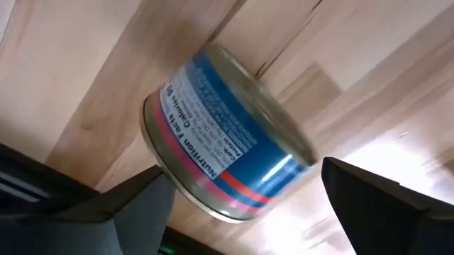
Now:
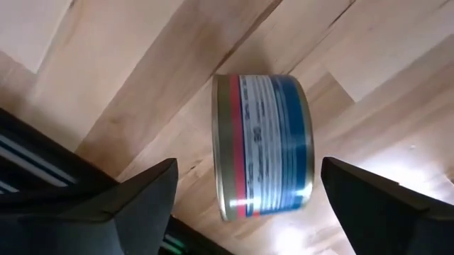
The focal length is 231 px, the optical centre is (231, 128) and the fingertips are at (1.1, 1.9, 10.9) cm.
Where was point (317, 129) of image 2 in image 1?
[304, 123]
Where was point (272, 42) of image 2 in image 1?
[250, 33]
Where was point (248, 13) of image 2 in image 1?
[220, 2]
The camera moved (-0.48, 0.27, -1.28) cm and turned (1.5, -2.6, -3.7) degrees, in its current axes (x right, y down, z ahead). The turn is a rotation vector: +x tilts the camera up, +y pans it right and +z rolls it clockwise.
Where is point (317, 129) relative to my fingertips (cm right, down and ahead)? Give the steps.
Same point in image 1: (304, 123)
Lens distortion: small
With the camera's turn undone = (304, 123) rotated by (-1.5, 2.6, 3.7) degrees = (316, 134)
Disparity in y = 134 − 129 = 5 px, too small to triangulate
Depth ≈ 18.1 cm
Right of the camera = (x − centre x) × depth ÷ focal length = (317 − 231) × 18.1 ÷ 231 = 6.7 cm
Down from the camera = (y − centre y) × depth ÷ focal length = (129 − 128) × 18.1 ÷ 231 = 0.1 cm
From the fingertips = (right, down, depth) − fingertips = (6.7, 0.1, 18.1) − (1.1, 1.9, 10.9) = (5.6, -1.8, 7.2) cm
Between the fingers? no
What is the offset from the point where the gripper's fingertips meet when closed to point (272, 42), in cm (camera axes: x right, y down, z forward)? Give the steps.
Same point in image 1: (250, 33)
Lens distortion: small
With the camera's turn undone = (250, 33) rotated by (-1.5, 2.6, 3.7) degrees = (266, 41)
Disparity in x = 266 − 272 = -6 px, too small to triangulate
Depth ≈ 15.1 cm
Right of the camera = (x − centre x) × depth ÷ focal length = (272 − 231) × 15.1 ÷ 231 = 2.7 cm
Down from the camera = (y − centre y) × depth ÷ focal length = (42 − 128) × 15.1 ÷ 231 = -5.6 cm
From the fingertips = (right, down, depth) − fingertips = (2.7, -5.6, 15.1) − (1.1, 1.9, 10.9) = (1.6, -7.5, 4.2) cm
Between the fingers? no
